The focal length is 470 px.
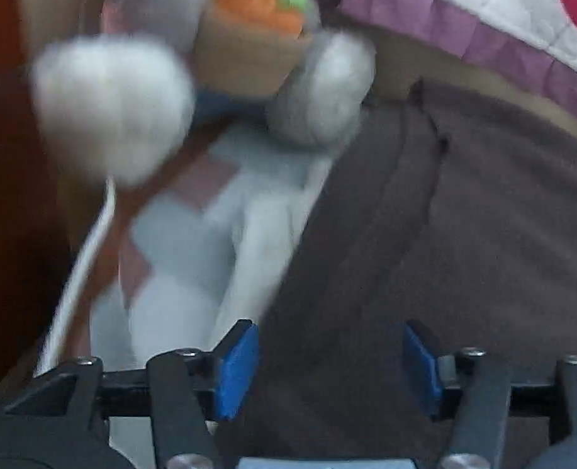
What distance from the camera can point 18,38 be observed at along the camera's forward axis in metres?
0.127

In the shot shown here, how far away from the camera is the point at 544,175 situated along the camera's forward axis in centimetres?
26.4

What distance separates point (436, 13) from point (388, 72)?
0.113 metres

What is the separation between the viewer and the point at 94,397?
0.080 meters

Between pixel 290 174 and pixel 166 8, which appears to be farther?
pixel 290 174

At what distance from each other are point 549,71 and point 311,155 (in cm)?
26.2

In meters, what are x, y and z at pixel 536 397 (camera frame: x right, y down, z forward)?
(0.052, 0.035, 0.086)

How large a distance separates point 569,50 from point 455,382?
1.417ft

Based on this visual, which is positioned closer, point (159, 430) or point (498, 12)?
point (159, 430)

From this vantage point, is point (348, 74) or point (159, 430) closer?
point (159, 430)

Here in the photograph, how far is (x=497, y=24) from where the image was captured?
1.247 ft

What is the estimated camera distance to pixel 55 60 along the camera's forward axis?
0.230m

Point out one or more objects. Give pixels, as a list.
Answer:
- white garment [262,257]
- dark brown garment [496,248]

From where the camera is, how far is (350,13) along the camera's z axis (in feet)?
1.238

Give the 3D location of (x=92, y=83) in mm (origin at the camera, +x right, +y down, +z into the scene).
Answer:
(-111, -83, 237)

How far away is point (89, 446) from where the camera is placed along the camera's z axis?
65 millimetres

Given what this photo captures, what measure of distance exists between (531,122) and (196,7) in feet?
0.842

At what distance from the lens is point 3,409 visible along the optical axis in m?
0.072
